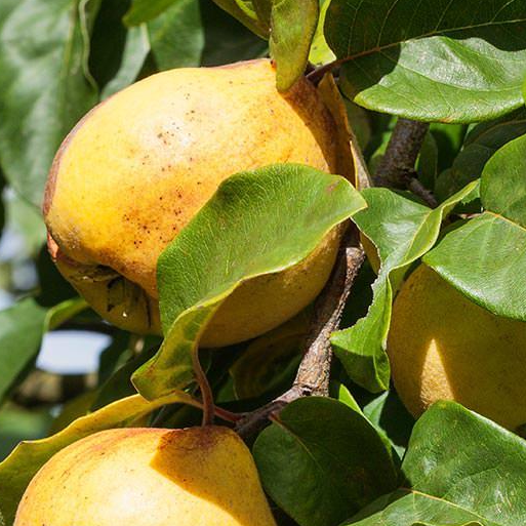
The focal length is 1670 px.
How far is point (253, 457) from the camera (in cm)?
50.3
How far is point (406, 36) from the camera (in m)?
0.518
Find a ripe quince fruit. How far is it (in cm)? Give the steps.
Pixel: (174, 180)
Edges: (62, 271), (320, 94)
Apparent span = √((320 − 62)² + (271 − 94)²) = 313 px
Physical span ≈ 9.4 cm
Depth = focal length × physical span / apparent span = 1670 × 9.4 / 313 = 50.2 cm
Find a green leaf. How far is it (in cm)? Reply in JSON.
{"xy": [485, 493], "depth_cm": 46.0}
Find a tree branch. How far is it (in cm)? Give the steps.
Pixel: (340, 284)
Edges: (248, 441), (414, 121)
Apparent span = √((414 − 248)² + (441 − 121)²) = 360 px
Physical span ≈ 11.2 cm
Depth = focal length × physical span / apparent span = 1670 × 11.2 / 360 = 52.0 cm
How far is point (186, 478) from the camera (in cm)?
47.9
